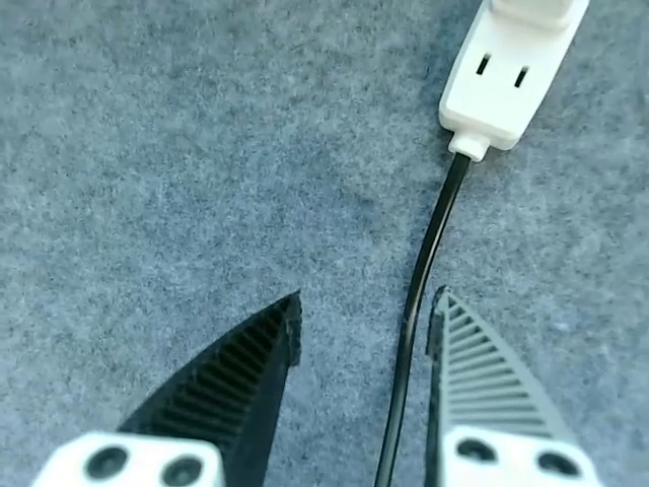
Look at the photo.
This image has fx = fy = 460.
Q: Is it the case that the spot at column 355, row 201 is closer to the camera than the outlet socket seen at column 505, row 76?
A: Nope.
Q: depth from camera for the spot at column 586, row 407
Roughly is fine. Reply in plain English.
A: The estimated depth of the spot at column 586, row 407 from the camera is 16 cm.
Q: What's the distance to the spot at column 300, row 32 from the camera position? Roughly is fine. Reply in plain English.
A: The spot at column 300, row 32 lies at roughly 21 cm from the camera.
